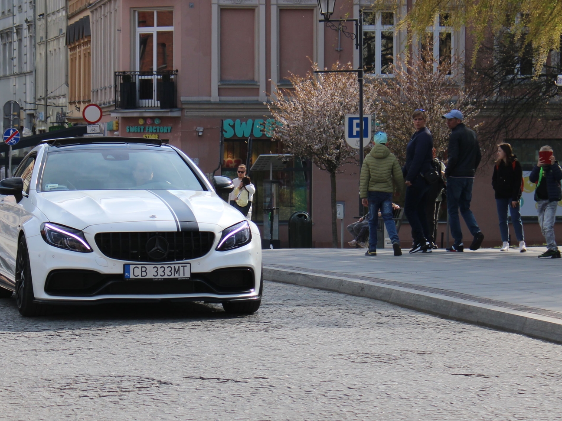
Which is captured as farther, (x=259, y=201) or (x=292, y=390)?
(x=259, y=201)

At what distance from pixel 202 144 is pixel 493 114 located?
9.54 meters

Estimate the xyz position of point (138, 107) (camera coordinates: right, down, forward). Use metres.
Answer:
(-4.87, -3.54, 47.67)

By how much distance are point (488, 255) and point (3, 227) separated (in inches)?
342

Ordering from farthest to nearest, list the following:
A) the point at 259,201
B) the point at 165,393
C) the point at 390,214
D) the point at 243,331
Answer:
the point at 259,201
the point at 390,214
the point at 243,331
the point at 165,393

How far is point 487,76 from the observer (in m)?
41.6

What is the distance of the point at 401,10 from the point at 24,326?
42.5 feet

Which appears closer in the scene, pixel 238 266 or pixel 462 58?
pixel 238 266

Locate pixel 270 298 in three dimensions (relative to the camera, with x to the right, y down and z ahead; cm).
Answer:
(-11, 87, 1383)

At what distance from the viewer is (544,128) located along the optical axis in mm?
45199

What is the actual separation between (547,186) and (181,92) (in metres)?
27.8

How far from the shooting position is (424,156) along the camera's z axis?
1948 cm

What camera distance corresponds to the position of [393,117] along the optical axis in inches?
1770

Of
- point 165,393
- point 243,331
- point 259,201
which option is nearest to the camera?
point 165,393

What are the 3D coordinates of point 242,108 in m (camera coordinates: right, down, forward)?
(-1.29, -3.43, 46.83)

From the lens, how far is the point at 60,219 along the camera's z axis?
11515 mm

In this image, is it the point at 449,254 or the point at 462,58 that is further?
the point at 462,58

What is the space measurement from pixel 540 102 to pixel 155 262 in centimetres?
3132

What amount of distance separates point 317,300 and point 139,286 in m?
2.72

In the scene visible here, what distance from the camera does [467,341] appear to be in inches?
414

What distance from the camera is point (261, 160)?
152ft

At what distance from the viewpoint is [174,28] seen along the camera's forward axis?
47068 mm

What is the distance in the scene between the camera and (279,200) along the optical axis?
142ft
